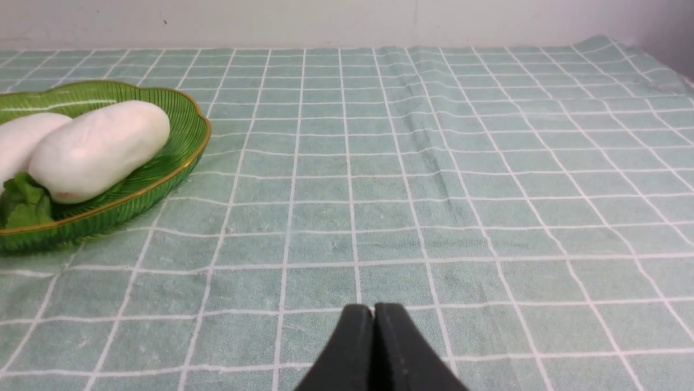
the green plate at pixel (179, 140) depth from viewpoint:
474 millimeters
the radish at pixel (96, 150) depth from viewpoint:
390 millimeters
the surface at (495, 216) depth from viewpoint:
395 millimeters
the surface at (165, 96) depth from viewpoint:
497 millimeters
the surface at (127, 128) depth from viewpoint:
415 millimeters
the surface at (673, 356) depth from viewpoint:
283 millimeters
